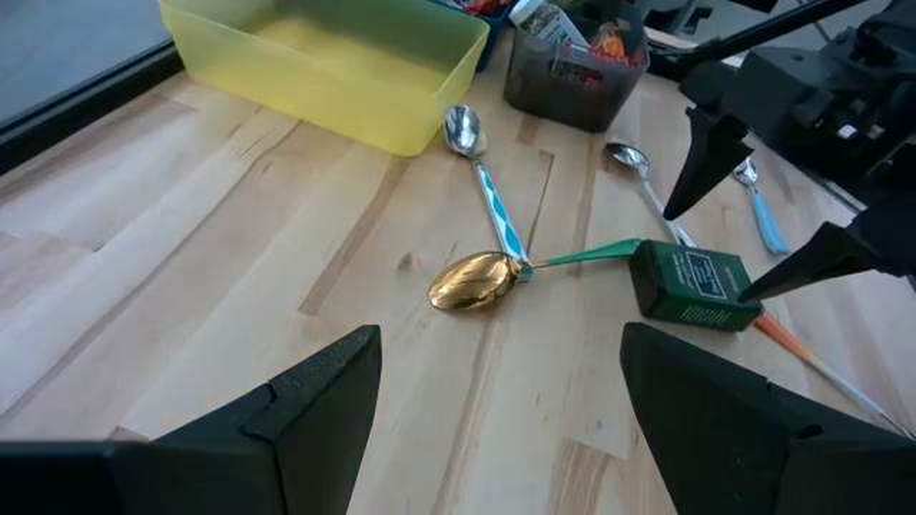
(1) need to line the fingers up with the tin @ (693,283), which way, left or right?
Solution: right
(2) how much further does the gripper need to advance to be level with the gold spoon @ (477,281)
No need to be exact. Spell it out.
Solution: twenty centimetres
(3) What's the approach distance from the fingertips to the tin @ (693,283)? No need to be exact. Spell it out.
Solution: twenty-one centimetres
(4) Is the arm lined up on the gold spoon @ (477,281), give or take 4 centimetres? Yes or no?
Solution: no
